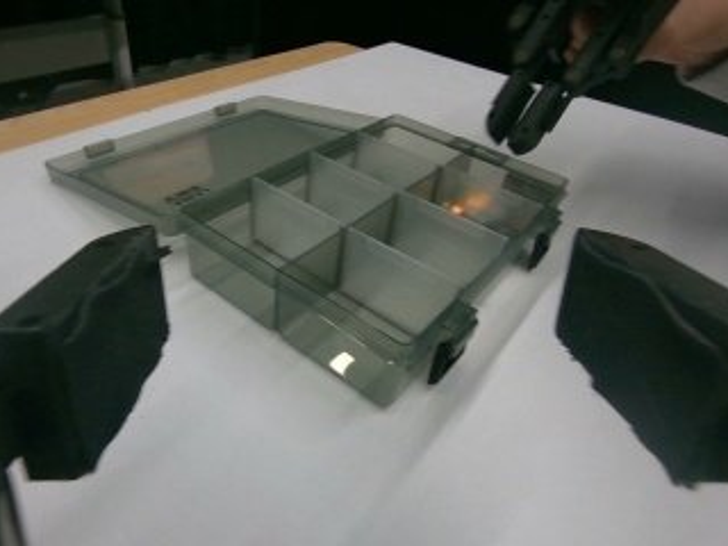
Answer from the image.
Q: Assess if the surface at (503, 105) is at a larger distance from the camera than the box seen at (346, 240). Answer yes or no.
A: yes
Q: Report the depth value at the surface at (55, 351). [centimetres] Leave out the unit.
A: 6.1
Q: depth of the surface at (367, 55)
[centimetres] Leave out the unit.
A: 63.2
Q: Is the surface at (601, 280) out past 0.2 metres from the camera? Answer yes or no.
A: no
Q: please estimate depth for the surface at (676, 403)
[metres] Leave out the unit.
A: 0.075
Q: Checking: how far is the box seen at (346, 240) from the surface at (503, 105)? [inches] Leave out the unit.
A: 5.4
